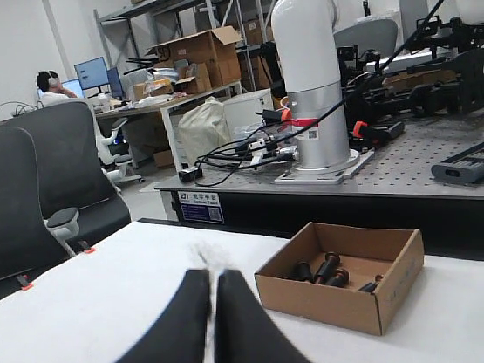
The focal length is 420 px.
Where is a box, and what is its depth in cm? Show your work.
Position in the image: (328, 305)
Edge pixels: (256, 273), (411, 283)
Size in pixels = √((411 - 256)² + (283 - 273)²) = 155 px
True size ≈ 17.9 cm
Depth = focal length × true size / size in pixels = 420 × 17.9 / 155 = 48.5 cm
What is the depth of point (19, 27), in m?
4.239
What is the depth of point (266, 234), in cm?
76.5
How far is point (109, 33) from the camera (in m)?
4.864
